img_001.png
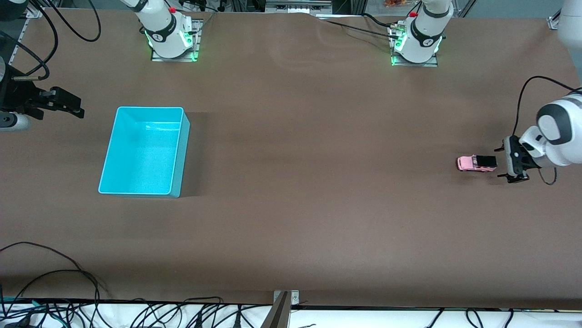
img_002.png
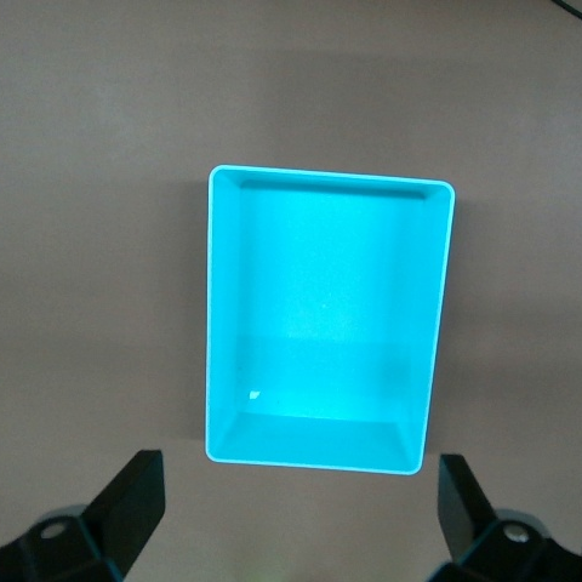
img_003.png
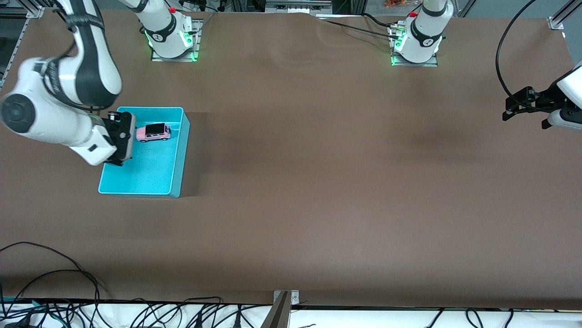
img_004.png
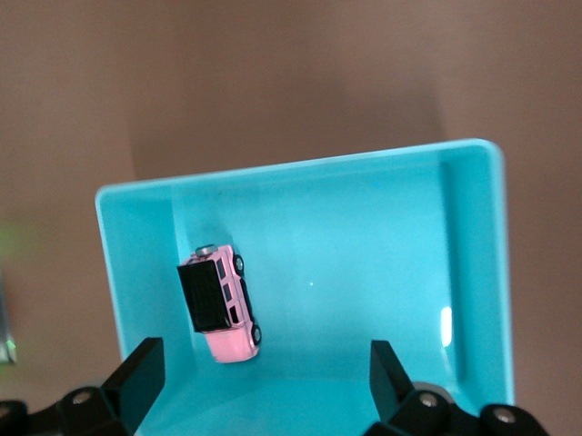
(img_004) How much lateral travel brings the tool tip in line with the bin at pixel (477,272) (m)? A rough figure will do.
right 0.17

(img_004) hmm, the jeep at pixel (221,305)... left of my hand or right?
left

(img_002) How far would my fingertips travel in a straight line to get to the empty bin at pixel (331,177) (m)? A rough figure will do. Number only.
0.36

